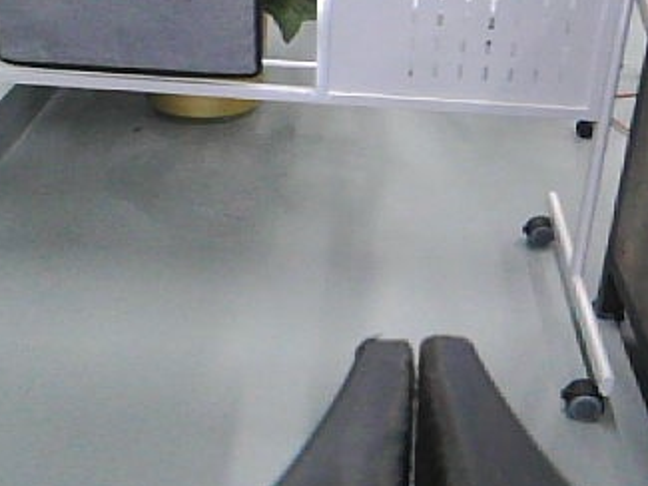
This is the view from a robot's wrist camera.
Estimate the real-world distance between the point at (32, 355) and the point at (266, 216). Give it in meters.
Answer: 0.576 m.
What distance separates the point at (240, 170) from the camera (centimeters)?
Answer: 223.6 cm.
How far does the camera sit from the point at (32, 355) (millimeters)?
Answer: 1656 mm.
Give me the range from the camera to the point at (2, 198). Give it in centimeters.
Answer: 209.0 cm.
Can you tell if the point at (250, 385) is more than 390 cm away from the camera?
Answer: No.
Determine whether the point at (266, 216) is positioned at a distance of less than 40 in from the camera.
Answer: No.
